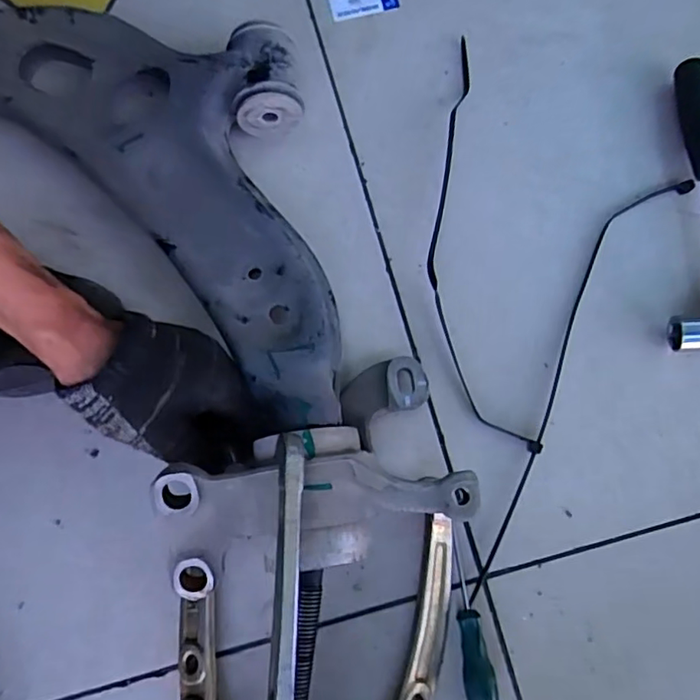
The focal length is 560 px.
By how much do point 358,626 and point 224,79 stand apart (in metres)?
0.412

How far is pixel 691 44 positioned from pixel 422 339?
35.7 cm

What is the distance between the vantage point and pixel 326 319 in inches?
15.61

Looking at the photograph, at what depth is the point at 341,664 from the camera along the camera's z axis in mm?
400

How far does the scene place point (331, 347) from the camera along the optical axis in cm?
38.6

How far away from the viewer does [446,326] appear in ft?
1.435

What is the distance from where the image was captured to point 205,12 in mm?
514

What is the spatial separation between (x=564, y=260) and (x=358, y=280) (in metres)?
0.167

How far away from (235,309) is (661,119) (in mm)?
392

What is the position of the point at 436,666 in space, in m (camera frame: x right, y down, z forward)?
(0.060, 0.218, 0.389)

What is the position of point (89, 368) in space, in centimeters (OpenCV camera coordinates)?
(-15.3, 1.1, 33.3)

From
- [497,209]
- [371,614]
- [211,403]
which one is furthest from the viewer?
[497,209]

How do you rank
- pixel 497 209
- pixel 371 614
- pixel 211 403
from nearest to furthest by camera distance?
pixel 211 403
pixel 371 614
pixel 497 209

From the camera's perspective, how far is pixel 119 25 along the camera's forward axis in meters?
0.485

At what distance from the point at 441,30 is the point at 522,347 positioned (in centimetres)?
28.9

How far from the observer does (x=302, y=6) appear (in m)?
0.505

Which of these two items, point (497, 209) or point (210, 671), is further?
point (497, 209)

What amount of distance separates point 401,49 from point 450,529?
40.5cm

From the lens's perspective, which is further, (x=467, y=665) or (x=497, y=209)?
(x=497, y=209)

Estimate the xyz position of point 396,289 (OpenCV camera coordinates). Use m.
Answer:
(0.037, -0.048, 0.449)

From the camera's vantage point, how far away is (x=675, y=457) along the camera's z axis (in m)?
0.425

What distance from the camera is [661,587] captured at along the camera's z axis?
40.6 centimetres

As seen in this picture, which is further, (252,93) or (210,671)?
(252,93)
